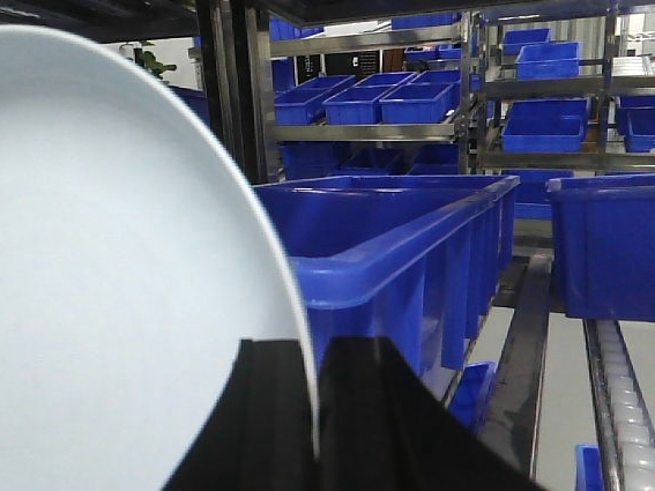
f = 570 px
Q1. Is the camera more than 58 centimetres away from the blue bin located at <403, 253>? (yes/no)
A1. no

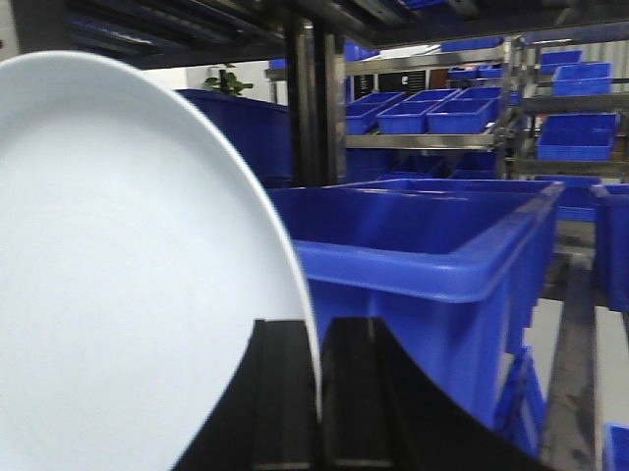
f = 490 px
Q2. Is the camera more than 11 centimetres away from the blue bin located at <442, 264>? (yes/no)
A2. yes

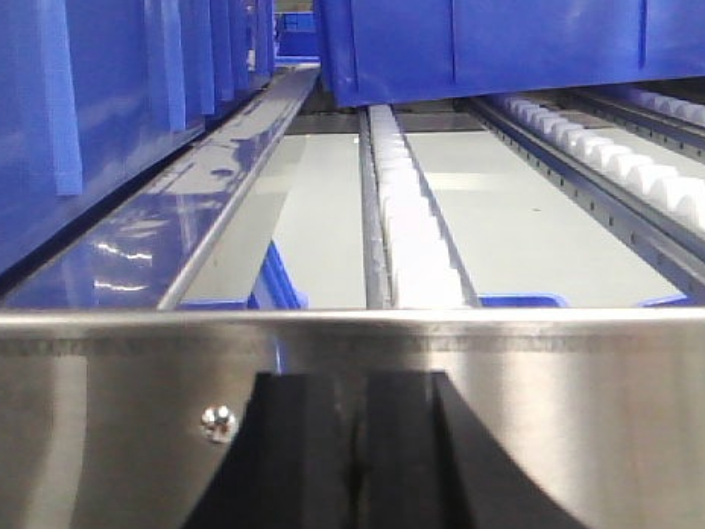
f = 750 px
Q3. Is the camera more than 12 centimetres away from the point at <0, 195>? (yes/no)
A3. yes

